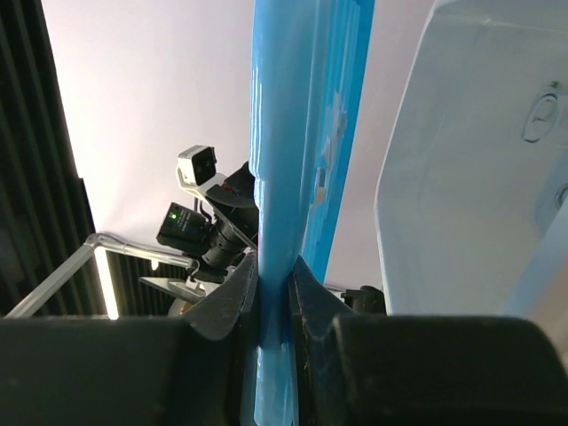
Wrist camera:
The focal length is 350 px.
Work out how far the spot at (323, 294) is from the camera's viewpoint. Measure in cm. Around 9.4 centimeters.
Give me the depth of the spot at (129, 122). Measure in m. Around 0.870 meters.
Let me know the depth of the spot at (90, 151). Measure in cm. Around 93.9 centimeters.
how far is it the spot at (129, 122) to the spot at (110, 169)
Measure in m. Around 0.162 meters.
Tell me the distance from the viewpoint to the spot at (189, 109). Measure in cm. Around 82.3 centimeters.
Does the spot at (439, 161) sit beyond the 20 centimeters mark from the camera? Yes.
